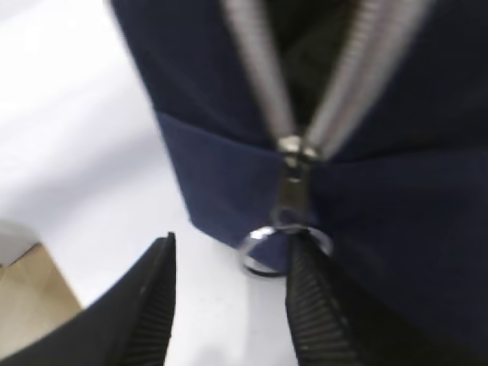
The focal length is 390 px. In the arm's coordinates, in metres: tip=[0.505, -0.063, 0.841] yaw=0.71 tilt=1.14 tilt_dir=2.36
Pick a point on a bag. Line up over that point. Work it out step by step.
Bag: at (378, 168)
Going straight down, the gripper lands at: (254, 341)
Gap right in the image ≈ 0.042 m
Gap up in the image ≈ 0.003 m
Image right, in the arm's axes = (cos(yaw), sin(yaw)) = (cos(0.71), sin(0.71)) = (0.758, 0.652)
Image up, in the arm's axes = (-sin(yaw), cos(yaw)) = (-0.652, 0.758)
Move = gap right × image right + gap up × image up = 0.042 × (0.758, 0.652) + 0.003 × (-0.652, 0.758) = (0.030, 0.030) m
Target = tip + move = (0.505, -0.063) + (0.030, 0.030) = (0.535, -0.033) m
Length of the move = √(0.030² + 0.030²) = 0.042 m
Lined up already (within 0.02 m)? 0.042 ≥ 0.02, so no
